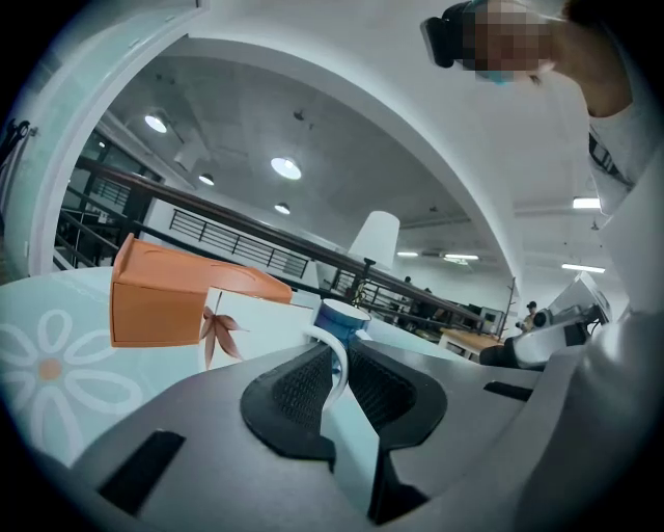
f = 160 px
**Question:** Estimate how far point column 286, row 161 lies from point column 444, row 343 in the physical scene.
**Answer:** about 281.2 cm

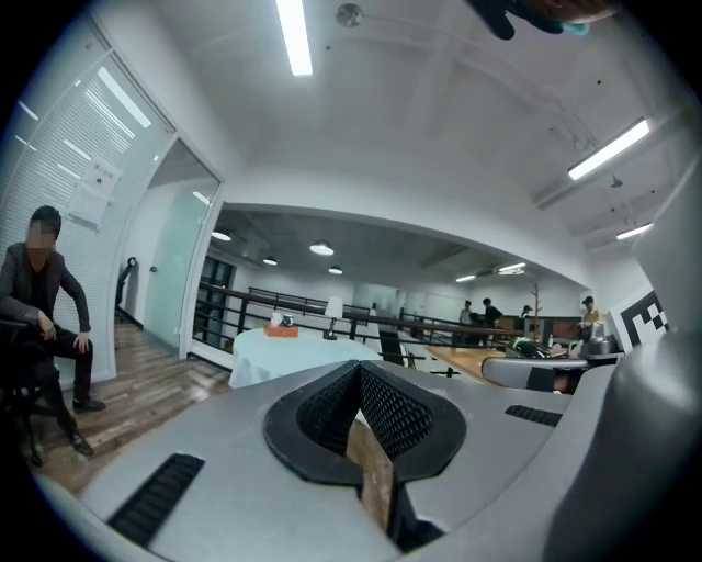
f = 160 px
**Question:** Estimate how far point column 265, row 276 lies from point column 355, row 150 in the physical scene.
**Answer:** about 668.6 cm

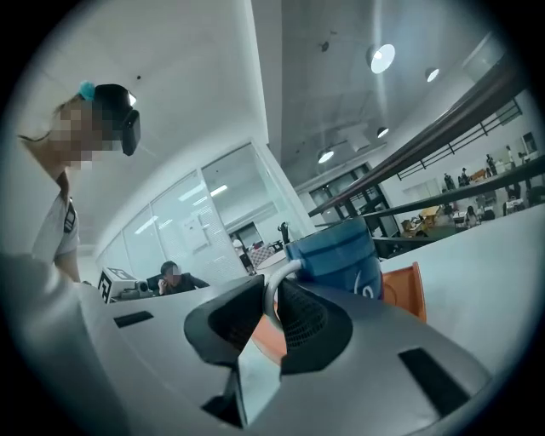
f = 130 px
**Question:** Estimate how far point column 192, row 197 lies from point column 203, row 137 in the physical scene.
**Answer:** about 104.0 cm

